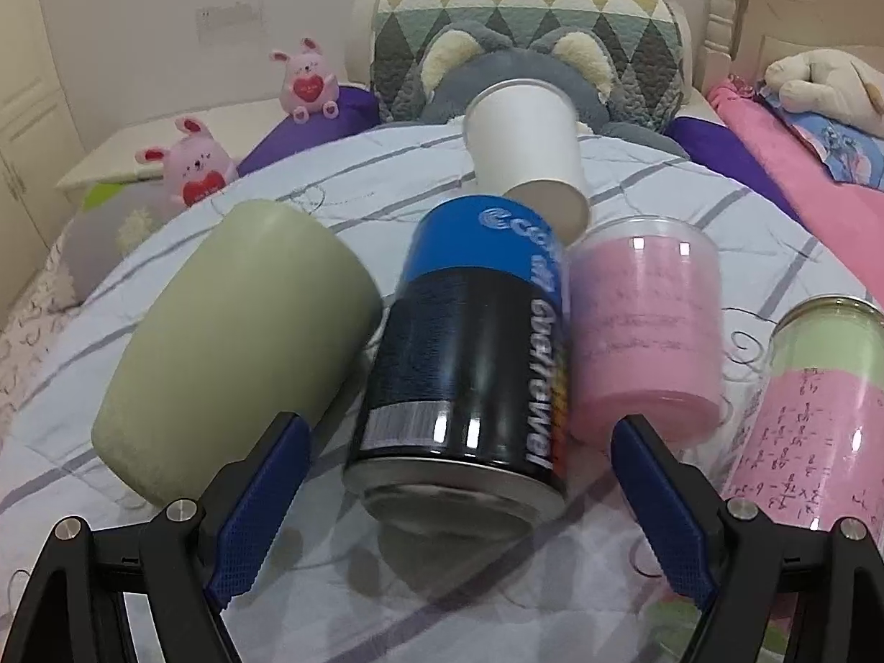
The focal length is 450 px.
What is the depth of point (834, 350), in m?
0.11
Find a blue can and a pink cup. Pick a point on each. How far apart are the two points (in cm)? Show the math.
Blue can: at (459, 432), depth ≈ 10.1 cm
Pink cup: at (644, 276), depth ≈ 14.0 cm
Gap across the image ≈ 7.3 cm
Depth gap = 14.0 - 10.1 = 3.9 cm
Straight-line distance = sqrt(gap across the image^2 + depth gap^2) = sqrt(7.3^2 + 3.9^2) = 8.3 cm
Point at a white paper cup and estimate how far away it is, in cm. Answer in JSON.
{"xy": [520, 127], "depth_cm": 21.8}
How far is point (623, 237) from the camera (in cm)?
15.1
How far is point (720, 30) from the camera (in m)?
0.78
